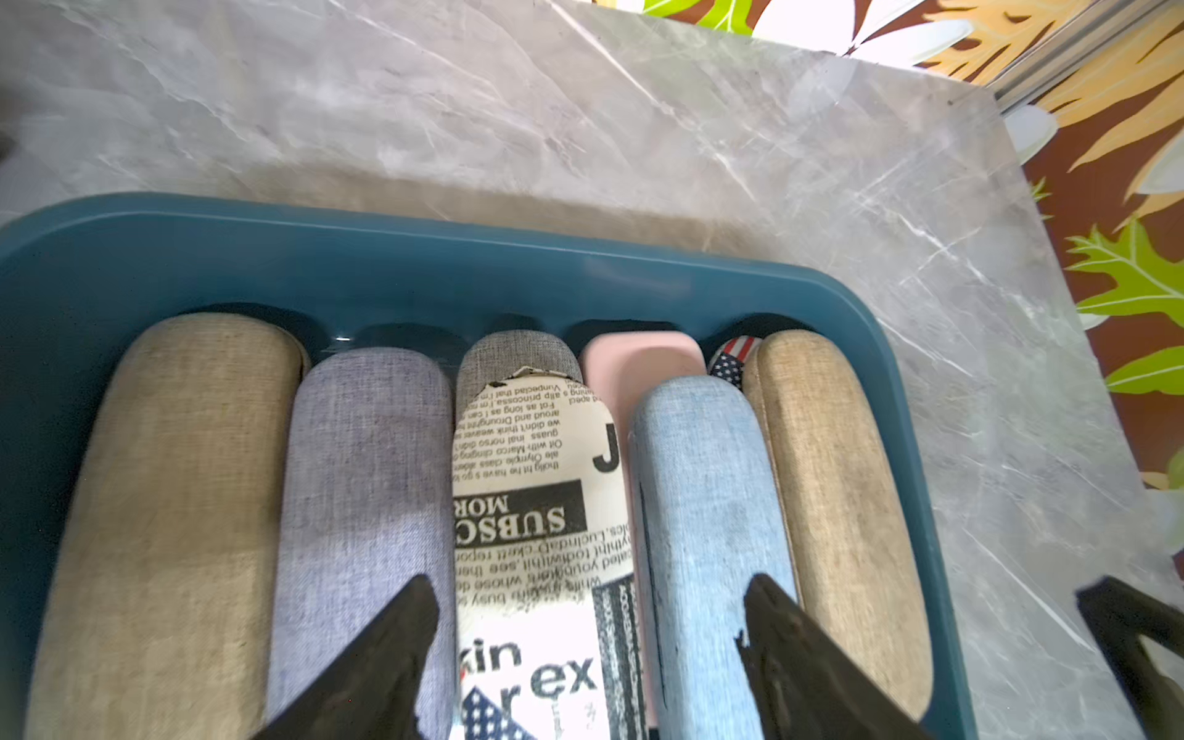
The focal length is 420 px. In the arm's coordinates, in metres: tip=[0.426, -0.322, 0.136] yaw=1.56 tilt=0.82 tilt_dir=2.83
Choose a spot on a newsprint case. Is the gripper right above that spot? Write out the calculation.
Newsprint case: at (539, 512)
Where the gripper would land: (550, 573)
Error right in the picture ≈ -0.004 m
Error up in the picture ≈ 0.018 m
Picture right, in the arm's axes = (cos(yaw), sin(yaw)) = (cos(1.56), sin(1.56)) = (0.011, 1.000)
Picture up, in the arm's axes = (-sin(yaw), cos(yaw)) = (-1.000, 0.011)
Move = error right · picture right + error up · picture up = -0.004 · (0.011, 1.000) + 0.018 · (-1.000, 0.011) = (-0.018, -0.004) m
New position = tip + move = (0.426, -0.322) + (-0.018, -0.004) = (0.408, -0.326) m
Length of the move = √((-0.018)² + (-0.004)²) = 0.018 m
Lined up (within 0.02 m)? 0.018 < 0.02, so yes
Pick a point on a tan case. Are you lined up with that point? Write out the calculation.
Tan case: at (840, 501)
Where the gripper would land: (550, 573)
Error right in the picture ≈ 0.126 m
Error up in the picture ≈ 0.020 m
Picture right, in the arm's axes = (cos(yaw), sin(yaw)) = (cos(1.56), sin(1.56)) = (0.011, 1.000)
Picture up, in the arm's axes = (-sin(yaw), cos(yaw)) = (-1.000, 0.011)
Move = error right · picture right + error up · picture up = 0.126 · (0.011, 1.000) + 0.020 · (-1.000, 0.011) = (-0.019, 0.126) m
New position = tip + move = (0.426, -0.322) + (-0.019, 0.126) = (0.407, -0.196) m
Length of the move = √((-0.019)² + 0.126²) = 0.127 m
Lined up (within 0.02 m)? 0.127 ≥ 0.02, so no
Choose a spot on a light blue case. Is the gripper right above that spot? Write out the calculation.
Light blue case: at (704, 512)
Where the gripper would land: (550, 573)
Error right in the picture ≈ 0.064 m
Error up in the picture ≈ 0.017 m
Picture right, in the arm's axes = (cos(yaw), sin(yaw)) = (cos(1.56), sin(1.56)) = (0.011, 1.000)
Picture up, in the arm's axes = (-sin(yaw), cos(yaw)) = (-1.000, 0.011)
Move = error right · picture right + error up · picture up = 0.064 · (0.011, 1.000) + 0.017 · (-1.000, 0.011) = (-0.016, 0.064) m
New position = tip + move = (0.426, -0.322) + (-0.016, 0.064) = (0.410, -0.258) m
Length of the move = √((-0.016)² + 0.064²) = 0.066 m
Lined up (within 0.02 m)? 0.066 ≥ 0.02, so no
